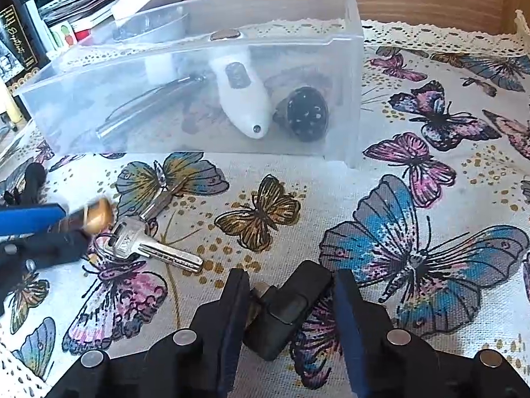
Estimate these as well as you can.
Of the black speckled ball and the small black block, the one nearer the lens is the small black block.
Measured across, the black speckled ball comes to 1 in.
